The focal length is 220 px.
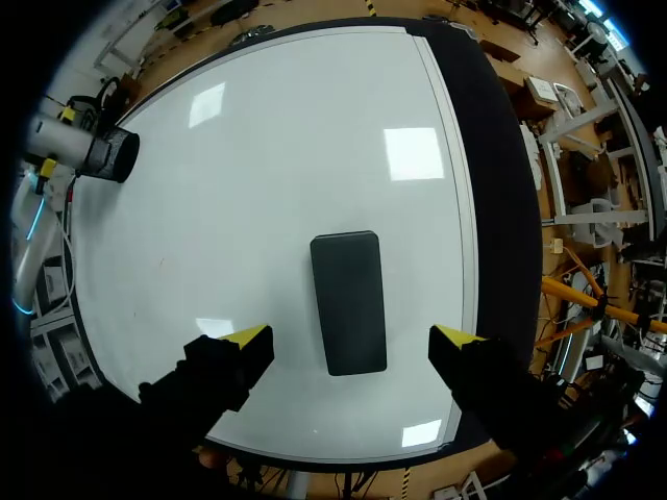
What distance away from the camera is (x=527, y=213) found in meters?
0.177

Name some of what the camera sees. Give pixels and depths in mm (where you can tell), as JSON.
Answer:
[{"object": "cup", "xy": [109, 154]}, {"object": "eraser", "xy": [349, 302], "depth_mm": 149}]

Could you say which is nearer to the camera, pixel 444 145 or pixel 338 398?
pixel 444 145

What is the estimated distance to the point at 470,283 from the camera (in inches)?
7.13

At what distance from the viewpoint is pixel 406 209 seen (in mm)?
180

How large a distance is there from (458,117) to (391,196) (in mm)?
117

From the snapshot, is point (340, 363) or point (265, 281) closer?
point (340, 363)

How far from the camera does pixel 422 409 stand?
0.635ft

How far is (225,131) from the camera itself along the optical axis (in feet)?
0.596

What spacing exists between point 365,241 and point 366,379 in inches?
5.67

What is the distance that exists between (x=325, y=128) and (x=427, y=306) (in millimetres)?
187

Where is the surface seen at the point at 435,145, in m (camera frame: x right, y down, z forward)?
(0.082, -0.097, 0.174)

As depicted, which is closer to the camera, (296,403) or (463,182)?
(463,182)

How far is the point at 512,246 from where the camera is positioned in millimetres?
180

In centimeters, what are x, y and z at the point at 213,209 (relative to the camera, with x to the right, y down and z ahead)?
(-13.3, -4.0, 18.7)

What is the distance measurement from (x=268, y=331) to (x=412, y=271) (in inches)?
5.05

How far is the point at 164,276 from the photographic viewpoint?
7.69 inches

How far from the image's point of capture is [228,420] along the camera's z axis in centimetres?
20.7
